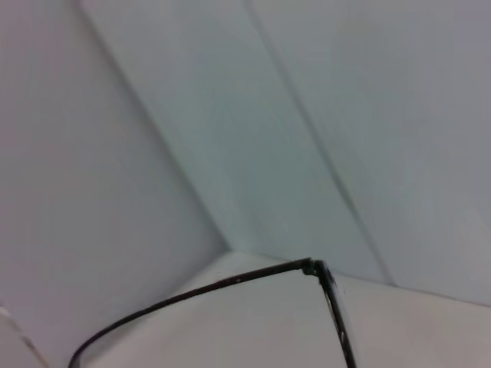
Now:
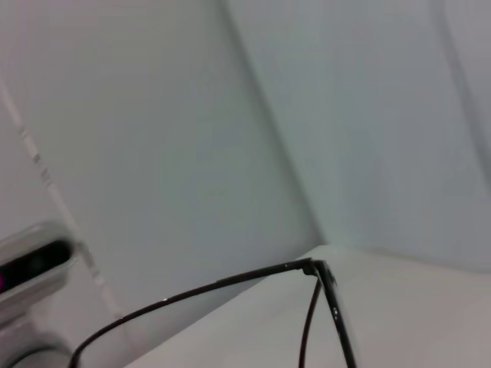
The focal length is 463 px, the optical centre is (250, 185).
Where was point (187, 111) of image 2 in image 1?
[76, 131]
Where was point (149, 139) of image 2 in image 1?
[37, 164]
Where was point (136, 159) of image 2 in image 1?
[26, 187]
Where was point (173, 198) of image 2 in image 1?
[71, 220]
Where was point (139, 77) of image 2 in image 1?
[19, 103]
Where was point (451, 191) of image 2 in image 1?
[322, 202]
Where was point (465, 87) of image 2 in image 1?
[321, 119]
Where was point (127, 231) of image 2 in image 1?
[25, 259]
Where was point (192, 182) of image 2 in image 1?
[89, 201]
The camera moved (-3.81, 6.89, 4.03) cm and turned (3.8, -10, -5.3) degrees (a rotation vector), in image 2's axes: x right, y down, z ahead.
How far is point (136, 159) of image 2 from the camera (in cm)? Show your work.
In image 1: (26, 187)
Lens distortion: small
Without the rotation = (26, 187) rotated by (-3.8, 10, 5.3) degrees = (118, 201)
Disparity in y = 201 - 159 = 42 px
Pixels from centre = 201 - 185 = 16 px
Depth = (focal length · move down - pixels from centre · move ahead) / disparity = (463 · 6.89 - 16 · 4.03) / 42 = (3190.07 - 64.48) / 42 = 3125.59 / 42 = 74.4 cm
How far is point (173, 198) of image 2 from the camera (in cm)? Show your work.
In image 1: (71, 220)
Lens distortion: small
Without the rotation = (71, 220) rotated by (-3.8, 10, 5.3) degrees = (154, 236)
Disparity in y = 236 - 198 = 38 px
Pixels from centre = 236 - 185 = 51 px
Depth = (focal length · move down - pixels from centre · move ahead) / disparity = (463 · 6.89 - 51 · 4.03) / 38 = (3190.07 - 205.53) / 38 = 2984.54 / 38 = 78.5 cm
